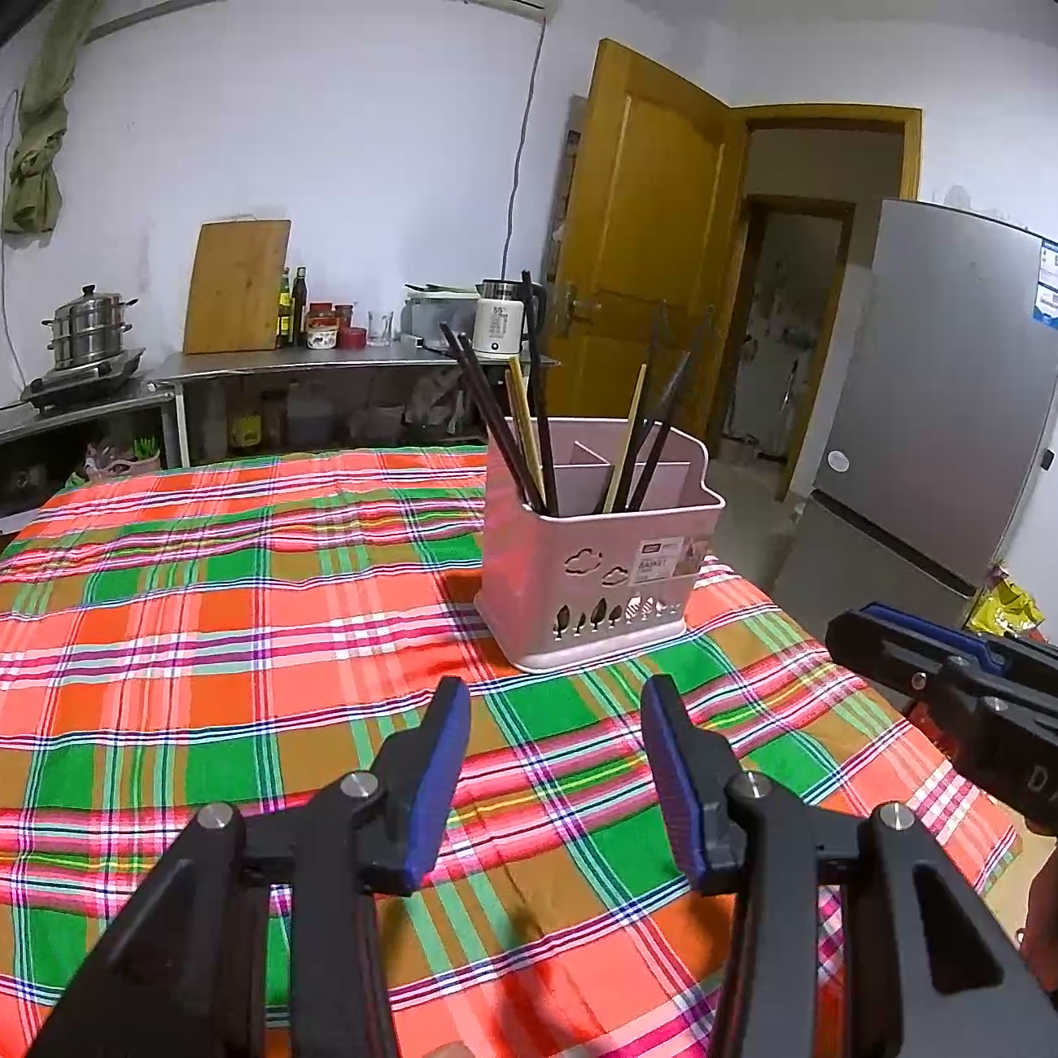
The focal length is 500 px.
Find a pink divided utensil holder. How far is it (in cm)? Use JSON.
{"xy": [575, 589], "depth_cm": 29.9}
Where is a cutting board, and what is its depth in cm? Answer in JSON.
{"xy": [232, 313], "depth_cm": 116.7}
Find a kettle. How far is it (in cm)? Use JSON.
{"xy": [499, 321], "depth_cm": 129.6}
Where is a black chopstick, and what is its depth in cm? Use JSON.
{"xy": [508, 439], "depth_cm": 25.4}
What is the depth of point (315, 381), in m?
1.389
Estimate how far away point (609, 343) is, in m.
1.629
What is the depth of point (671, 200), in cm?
143.6
